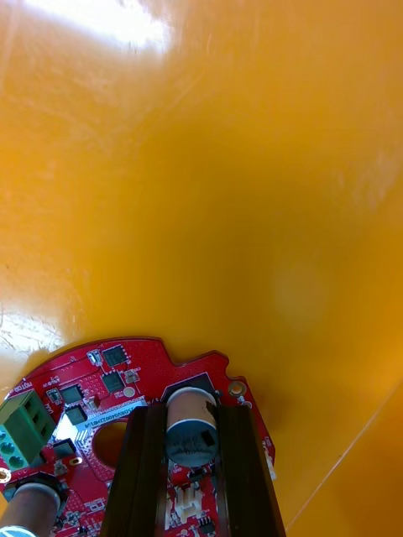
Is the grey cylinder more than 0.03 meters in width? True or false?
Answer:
false
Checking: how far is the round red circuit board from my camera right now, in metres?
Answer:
~0.102 meters
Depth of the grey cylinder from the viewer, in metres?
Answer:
~0.090 meters
